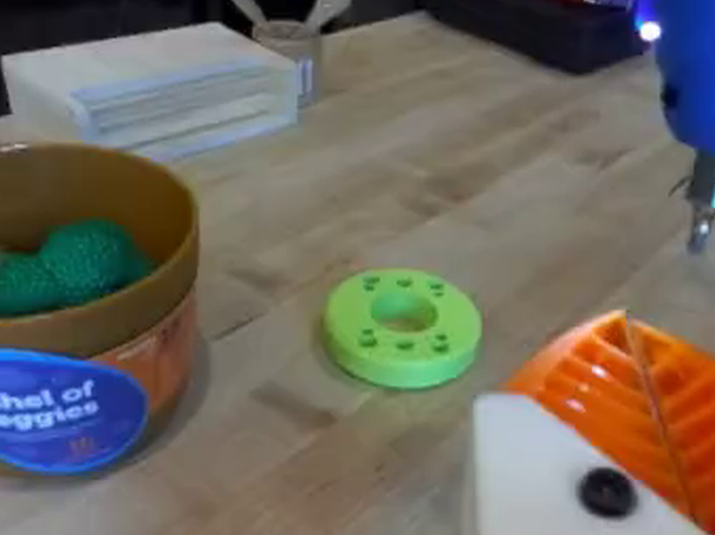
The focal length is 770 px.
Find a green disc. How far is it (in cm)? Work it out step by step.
Location: (404, 321)
Edge pixels: (325, 329), (480, 329)
Span in the image = 480 - 325 = 155 px
True span: about 8.5 cm
Distance = focal length * true span / span in the image = 770 * 8.5 / 155 = 42.2 cm
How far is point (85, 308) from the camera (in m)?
0.282
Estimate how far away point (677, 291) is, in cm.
52.8
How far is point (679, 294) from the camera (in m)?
0.526
